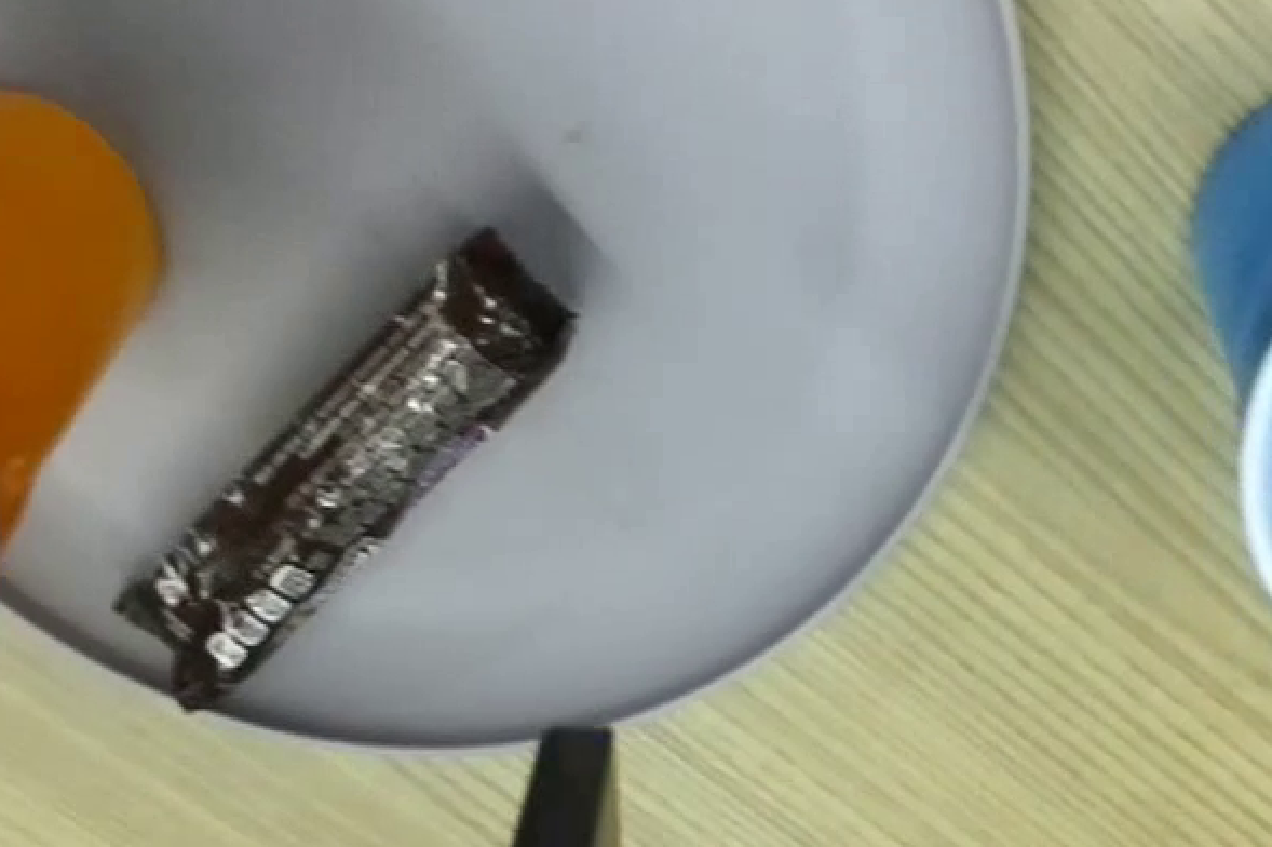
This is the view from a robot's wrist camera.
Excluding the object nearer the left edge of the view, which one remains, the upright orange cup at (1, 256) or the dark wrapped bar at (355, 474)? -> The dark wrapped bar.
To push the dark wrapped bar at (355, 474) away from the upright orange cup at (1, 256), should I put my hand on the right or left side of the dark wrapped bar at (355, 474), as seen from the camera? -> Left.
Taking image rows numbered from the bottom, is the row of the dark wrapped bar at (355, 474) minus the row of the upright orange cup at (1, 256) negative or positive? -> Negative.
